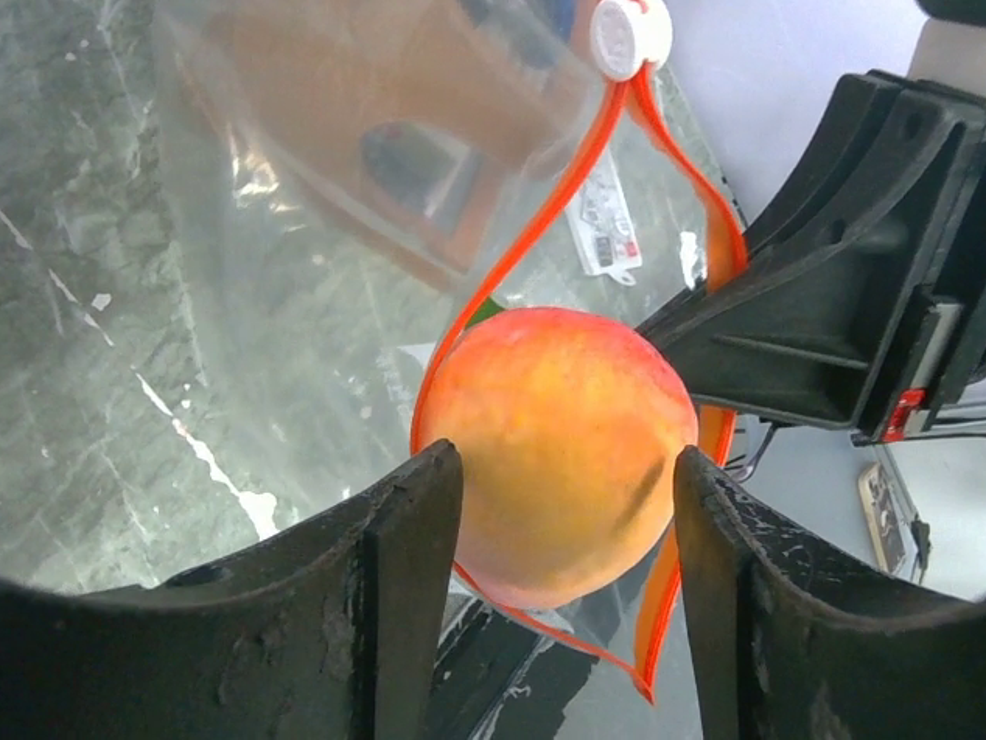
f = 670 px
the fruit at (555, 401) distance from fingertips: 0.013 m
